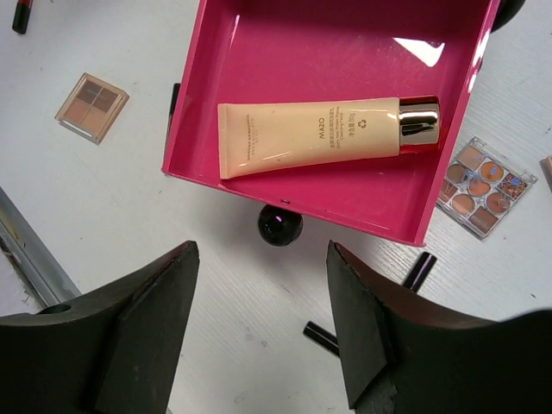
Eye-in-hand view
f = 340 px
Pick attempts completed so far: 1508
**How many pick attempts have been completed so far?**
So far, 1508 pick attempts have been completed.

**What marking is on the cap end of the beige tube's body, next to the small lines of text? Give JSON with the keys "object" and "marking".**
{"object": "tube", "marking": "recycling-style arrow symbol"}

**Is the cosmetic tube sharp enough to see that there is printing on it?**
Yes, the image is clear enough to see printing on the tube.

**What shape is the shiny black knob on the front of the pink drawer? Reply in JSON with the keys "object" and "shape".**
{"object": "knob", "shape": "round"}

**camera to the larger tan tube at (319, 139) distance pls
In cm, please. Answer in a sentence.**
Looking through the camera, the larger tan tube at (319, 139) is about 20.6 centimeters away.

